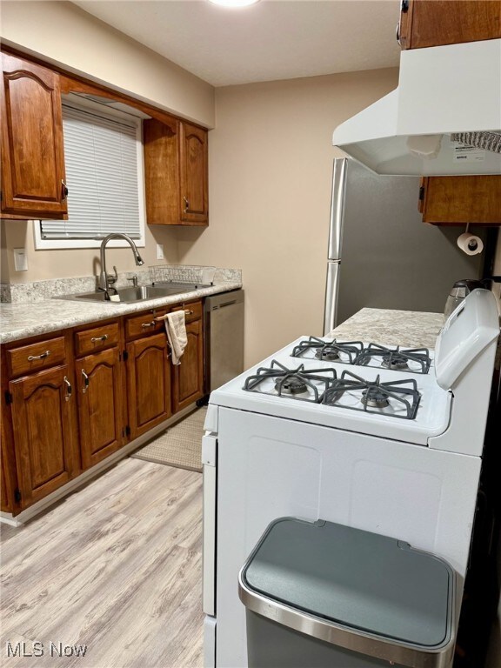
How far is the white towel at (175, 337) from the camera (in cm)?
310.7
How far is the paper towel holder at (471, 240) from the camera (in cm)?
250.0
